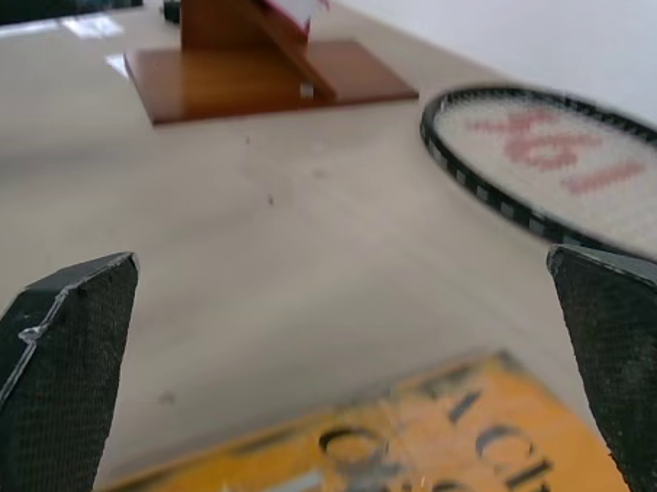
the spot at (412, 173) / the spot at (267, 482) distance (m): 0.32
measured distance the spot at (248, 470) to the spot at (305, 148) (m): 0.32
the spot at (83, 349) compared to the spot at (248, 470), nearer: spot at (83, 349)
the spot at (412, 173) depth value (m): 0.51
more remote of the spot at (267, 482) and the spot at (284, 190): spot at (284, 190)
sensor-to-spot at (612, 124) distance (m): 0.62
